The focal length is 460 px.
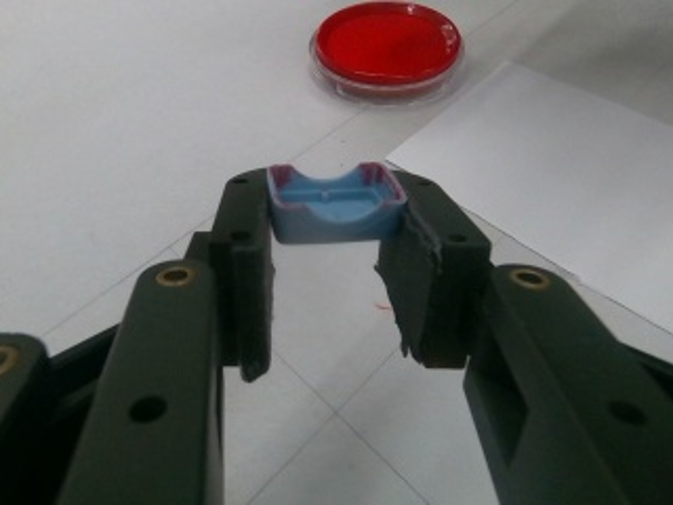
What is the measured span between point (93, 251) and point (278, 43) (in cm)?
16.6

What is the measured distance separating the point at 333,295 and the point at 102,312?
0.280ft

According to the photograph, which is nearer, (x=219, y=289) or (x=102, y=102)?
(x=219, y=289)

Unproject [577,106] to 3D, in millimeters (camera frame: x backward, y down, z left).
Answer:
(-232, -71, -116)

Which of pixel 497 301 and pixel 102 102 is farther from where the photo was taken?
pixel 102 102

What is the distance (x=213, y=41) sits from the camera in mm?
268

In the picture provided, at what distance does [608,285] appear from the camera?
17.2cm

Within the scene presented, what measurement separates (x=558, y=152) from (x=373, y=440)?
0.153 meters

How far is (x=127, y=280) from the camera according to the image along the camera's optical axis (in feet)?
0.554

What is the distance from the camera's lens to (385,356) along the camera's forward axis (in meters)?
0.154

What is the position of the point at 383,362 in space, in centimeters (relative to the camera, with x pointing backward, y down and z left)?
(-15.3, 3.7, -1.5)

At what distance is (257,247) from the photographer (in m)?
0.080

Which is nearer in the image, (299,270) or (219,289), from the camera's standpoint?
(219,289)

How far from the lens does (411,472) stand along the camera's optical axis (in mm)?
133

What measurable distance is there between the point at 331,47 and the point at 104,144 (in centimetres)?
12.6

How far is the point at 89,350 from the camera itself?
0.071m

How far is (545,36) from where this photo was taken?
269 mm
